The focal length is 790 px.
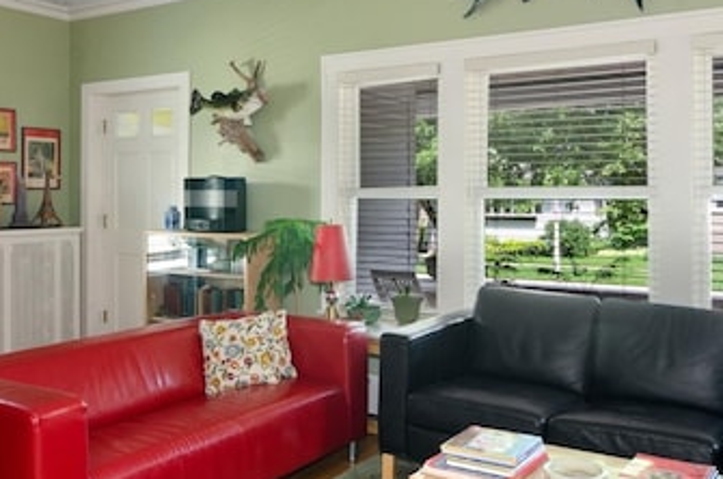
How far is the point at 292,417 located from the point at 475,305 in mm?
1146

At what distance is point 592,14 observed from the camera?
3943 mm

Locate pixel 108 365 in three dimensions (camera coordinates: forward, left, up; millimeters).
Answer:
(3300, 1043, -521)

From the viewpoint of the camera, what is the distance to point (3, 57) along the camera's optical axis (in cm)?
574

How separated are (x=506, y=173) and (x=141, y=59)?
9.67 ft

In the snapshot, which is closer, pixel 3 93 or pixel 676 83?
pixel 676 83

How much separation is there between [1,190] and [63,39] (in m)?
1.29

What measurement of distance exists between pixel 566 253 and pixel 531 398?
1.11 meters

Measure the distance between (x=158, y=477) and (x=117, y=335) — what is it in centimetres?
93

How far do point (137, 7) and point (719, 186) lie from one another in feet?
13.7

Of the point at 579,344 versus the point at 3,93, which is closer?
the point at 579,344

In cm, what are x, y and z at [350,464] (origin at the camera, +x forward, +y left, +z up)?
(377, 5, -107)

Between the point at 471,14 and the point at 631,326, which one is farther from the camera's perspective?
the point at 471,14

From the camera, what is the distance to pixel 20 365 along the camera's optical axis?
9.94 ft

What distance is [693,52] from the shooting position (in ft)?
12.1

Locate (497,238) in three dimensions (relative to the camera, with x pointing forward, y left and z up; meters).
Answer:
(4.37, -0.76, 0.01)

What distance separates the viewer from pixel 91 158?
239 inches

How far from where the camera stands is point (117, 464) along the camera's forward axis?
8.72ft

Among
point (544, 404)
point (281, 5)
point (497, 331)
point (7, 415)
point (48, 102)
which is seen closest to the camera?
point (7, 415)

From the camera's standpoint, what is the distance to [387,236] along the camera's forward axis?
474 centimetres

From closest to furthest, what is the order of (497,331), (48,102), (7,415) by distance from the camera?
1. (7,415)
2. (497,331)
3. (48,102)

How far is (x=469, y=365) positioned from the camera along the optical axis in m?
3.85

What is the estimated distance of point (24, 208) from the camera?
587 cm
